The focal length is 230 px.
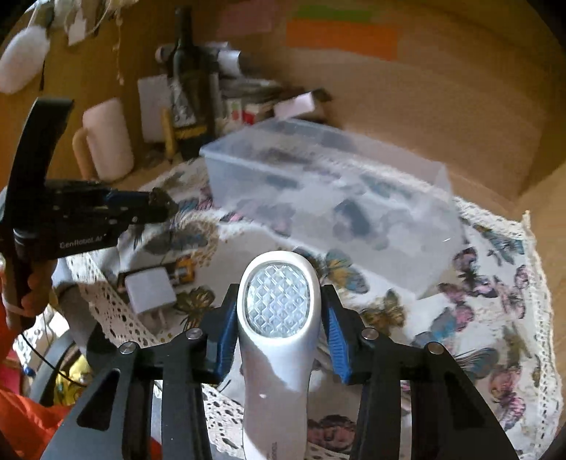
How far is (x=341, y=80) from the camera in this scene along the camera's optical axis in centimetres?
33.7

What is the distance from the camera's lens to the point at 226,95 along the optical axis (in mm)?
332

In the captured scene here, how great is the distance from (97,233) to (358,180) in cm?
32.3

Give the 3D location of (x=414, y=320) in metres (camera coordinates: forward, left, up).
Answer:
(0.161, -0.115, -0.077)

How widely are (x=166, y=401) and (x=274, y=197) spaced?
0.597 ft

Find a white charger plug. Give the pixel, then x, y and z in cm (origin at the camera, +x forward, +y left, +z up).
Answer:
(151, 290), at (14.1, 9.7, -4.4)

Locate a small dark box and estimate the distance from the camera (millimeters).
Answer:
[176, 270], 183 millimeters

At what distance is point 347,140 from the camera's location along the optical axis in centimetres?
28.8

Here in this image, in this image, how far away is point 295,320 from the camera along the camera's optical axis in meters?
0.096

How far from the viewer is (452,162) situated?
12.40 inches

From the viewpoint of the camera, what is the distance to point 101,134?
0.888 ft

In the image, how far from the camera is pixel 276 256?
0.109m

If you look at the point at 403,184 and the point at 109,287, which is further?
the point at 403,184

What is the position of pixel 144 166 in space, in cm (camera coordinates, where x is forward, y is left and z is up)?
(37.6, 27.5, 12.7)

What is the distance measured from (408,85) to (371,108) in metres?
0.086

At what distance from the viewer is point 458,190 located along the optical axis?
334 mm

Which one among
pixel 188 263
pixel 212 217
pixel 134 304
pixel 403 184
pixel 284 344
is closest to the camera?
pixel 284 344

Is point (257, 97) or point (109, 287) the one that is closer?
point (109, 287)

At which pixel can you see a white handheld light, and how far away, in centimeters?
(279,323), 9.6 centimeters

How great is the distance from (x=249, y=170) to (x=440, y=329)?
227mm
